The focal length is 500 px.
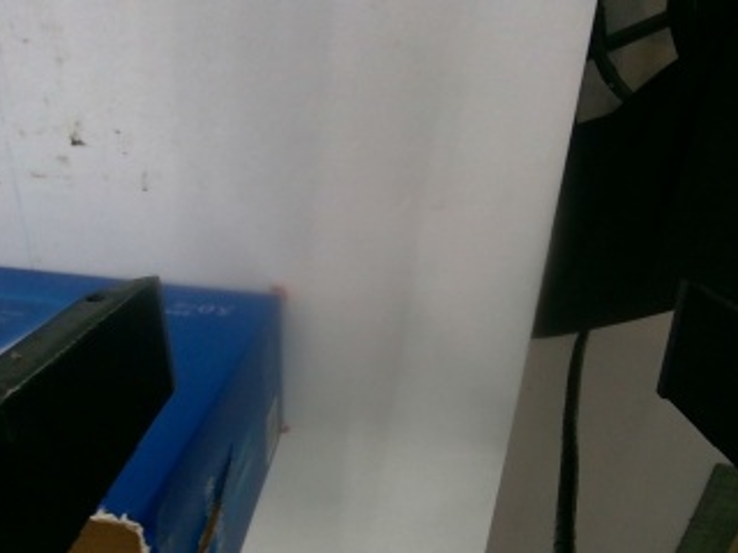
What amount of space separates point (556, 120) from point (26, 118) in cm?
27.6

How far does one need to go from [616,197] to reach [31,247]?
456 millimetres

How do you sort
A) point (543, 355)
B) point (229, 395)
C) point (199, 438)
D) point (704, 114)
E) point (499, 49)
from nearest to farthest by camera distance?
point (199, 438), point (229, 395), point (499, 49), point (704, 114), point (543, 355)

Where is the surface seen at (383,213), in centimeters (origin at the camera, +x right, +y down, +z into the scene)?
(0.8, -3.4, 26.8)

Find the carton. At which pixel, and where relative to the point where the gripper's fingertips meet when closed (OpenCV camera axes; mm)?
(211, 390), offset (-72, 38, 85)

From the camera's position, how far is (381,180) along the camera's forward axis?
263 millimetres

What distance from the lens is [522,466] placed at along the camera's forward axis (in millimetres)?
1083

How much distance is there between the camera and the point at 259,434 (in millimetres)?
260

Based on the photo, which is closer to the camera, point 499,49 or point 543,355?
point 499,49

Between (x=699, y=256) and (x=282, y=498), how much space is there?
393 mm

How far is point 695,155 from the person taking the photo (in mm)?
413

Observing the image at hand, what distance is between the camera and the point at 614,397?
1.03 meters

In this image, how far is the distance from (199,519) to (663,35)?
0.89m

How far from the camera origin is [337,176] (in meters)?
0.26

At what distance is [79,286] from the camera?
276 millimetres

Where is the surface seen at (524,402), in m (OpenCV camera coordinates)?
(0.316, 0.256, 1.020)

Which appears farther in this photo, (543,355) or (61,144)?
(543,355)

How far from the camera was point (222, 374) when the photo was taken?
0.21m
